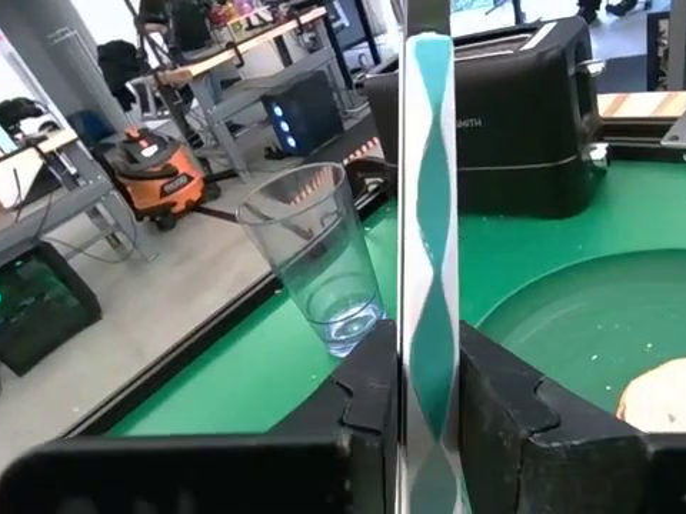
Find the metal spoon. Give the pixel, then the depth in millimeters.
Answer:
(429, 214), 88 millimeters

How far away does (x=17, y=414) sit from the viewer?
2217 mm

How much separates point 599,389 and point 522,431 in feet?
0.887

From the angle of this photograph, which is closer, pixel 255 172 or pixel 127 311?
pixel 127 311

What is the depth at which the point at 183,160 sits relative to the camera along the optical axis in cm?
361.8

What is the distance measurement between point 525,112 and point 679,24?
1620 mm

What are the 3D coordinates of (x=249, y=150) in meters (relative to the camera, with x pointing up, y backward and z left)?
(0.945, -4.196, 0.821)

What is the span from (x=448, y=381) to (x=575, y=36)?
0.424 meters

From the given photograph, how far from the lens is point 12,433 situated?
6.945ft

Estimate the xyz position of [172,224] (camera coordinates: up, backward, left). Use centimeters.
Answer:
(23.7, -352.5, 125.1)

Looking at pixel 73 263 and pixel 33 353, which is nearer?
pixel 33 353

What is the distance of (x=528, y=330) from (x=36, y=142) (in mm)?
3076

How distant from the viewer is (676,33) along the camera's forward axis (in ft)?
4.967

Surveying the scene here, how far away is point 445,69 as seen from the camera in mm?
91

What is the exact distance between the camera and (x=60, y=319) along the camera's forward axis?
263.9cm

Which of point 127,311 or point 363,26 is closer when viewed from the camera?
point 127,311

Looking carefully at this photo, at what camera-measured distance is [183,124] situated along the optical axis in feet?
13.039

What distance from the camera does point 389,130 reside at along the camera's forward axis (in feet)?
1.720
